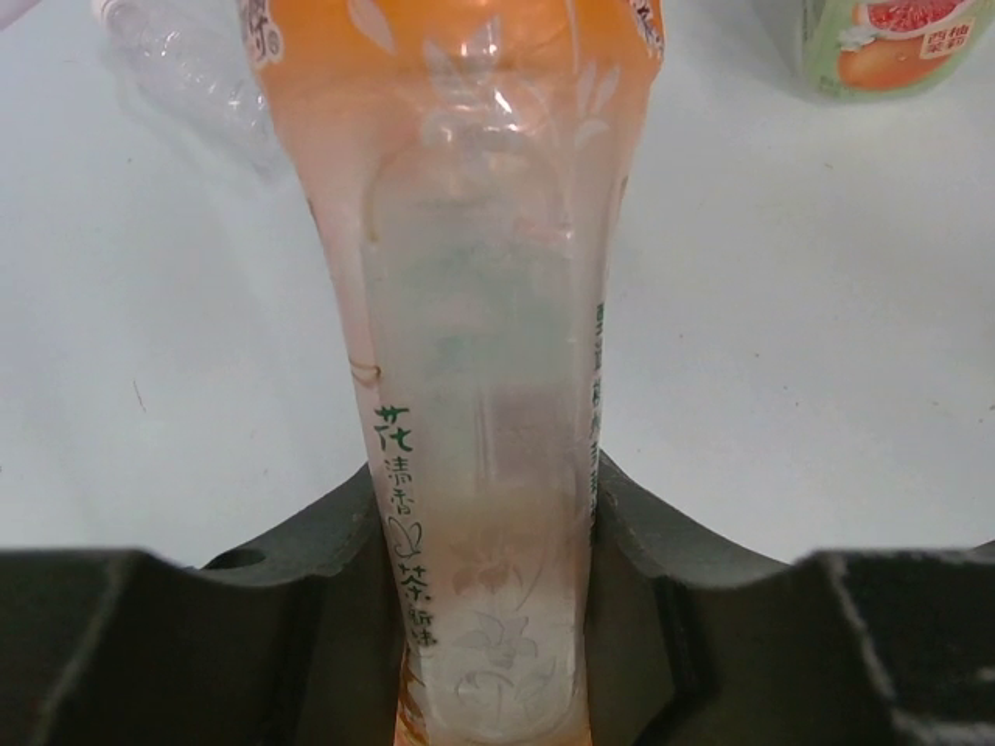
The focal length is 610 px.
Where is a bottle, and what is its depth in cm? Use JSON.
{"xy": [188, 66], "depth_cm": 47.9}
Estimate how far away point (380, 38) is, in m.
0.068
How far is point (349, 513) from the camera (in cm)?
9.5
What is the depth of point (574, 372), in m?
0.086
